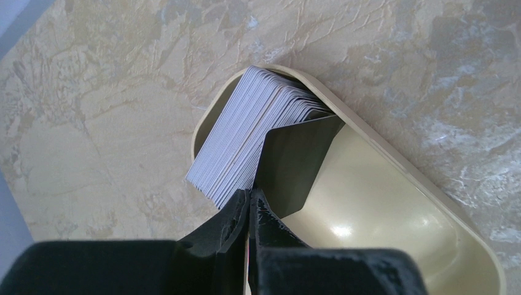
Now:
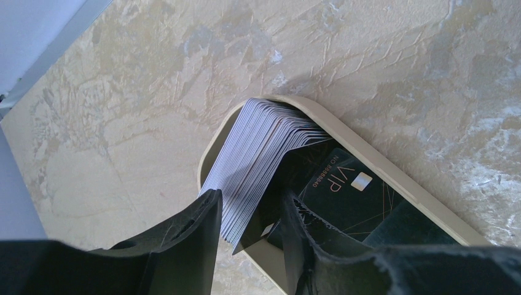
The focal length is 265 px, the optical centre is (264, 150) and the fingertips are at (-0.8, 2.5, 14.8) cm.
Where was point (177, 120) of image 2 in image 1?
[155, 90]
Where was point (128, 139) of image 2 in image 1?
[105, 112]
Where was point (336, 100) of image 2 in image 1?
[309, 64]
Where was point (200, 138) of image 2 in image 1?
[179, 107]
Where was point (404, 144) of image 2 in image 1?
[372, 104]
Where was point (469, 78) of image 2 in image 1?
[429, 40]
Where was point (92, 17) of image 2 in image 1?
out of view
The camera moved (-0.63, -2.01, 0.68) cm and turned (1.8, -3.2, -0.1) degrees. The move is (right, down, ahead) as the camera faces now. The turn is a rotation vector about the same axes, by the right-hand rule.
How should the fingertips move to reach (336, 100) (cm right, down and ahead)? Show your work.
In image 1: (309, 64)
Lens distortion: small
Without the rotation = (309, 64) rotated by (-1.8, 3.2, 0.1) degrees = (324, 72)
Shift in y = 72 - 100 = -28 px
Pixels from centre = 72 - 150 = -78 px
Depth = (focal length * move down - pixels from centre * move ahead) / shift = (265 * (-2.01) - (-78) * 0.68) / (-28) = (-532.65 - (-53.04)) / (-28) = -479.61 / (-28) = 17.1 cm
Right of the camera = (x - centre x) * depth / focal length = (336 - 264) * 17.1 / 265 = 4.6 cm
Down from the camera = (y - centre y) * depth / focal length = (100 - 150) * 17.1 / 265 = -3.2 cm
From the fingertips = (right, down, depth) - fingertips = (4.6, -3.2, 17.1) - (-0.8, 2.5, 14.8) = (5.4, -5.7, 2.3) cm
Between the fingers? no
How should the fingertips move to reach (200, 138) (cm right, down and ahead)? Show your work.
In image 1: (179, 107)
Lens distortion: small
Without the rotation = (179, 107) rotated by (-1.8, 3.2, 0.1) degrees = (195, 116)
Shift in y = 116 - 138 = -22 px
Pixels from centre = 116 - 150 = -34 px
Depth = (focal length * move down - pixels from centre * move ahead) / shift = (265 * (-2.01) - (-34) * 0.68) / (-22) = (-532.65 - (-23.12)) / (-22) = -509.53 / (-22) = 23.2 cm
Right of the camera = (x - centre x) * depth / focal length = (200 - 264) * 23.2 / 265 = -5.6 cm
Down from the camera = (y - centre y) * depth / focal length = (138 - 150) * 23.2 / 265 = -1.1 cm
From the fingertips = (right, down, depth) - fingertips = (-5.6, -1.1, 23.2) - (-0.8, 2.5, 14.8) = (-4.8, -3.6, 8.4) cm
Between the fingers? no
